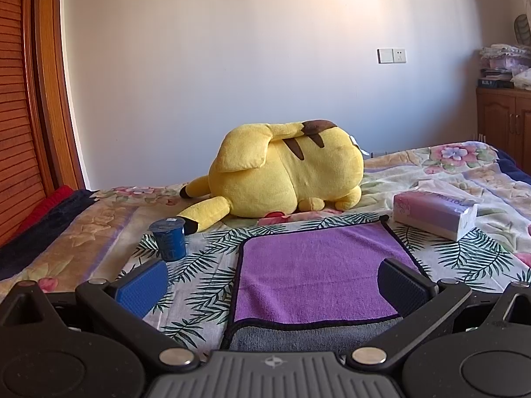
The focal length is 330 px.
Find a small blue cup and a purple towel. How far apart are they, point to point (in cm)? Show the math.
Small blue cup: at (169, 239), depth ≈ 56.3 cm
Purple towel: at (316, 272), depth ≈ 49.2 cm
Offset in the image plane ≈ 25.7 cm
Depth offset = 56.3 − 49.2 = 7.1 cm
Straight-line distance = √(offset in the image plane² + depth offset²) = √(25.7² + 7.1²) = 26.7 cm
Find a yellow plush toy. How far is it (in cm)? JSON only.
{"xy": [285, 174], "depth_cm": 78.1}
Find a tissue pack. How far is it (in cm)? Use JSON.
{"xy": [434, 213], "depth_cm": 55.1}
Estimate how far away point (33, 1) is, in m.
0.668
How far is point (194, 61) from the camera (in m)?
1.681
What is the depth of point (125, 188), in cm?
104.4
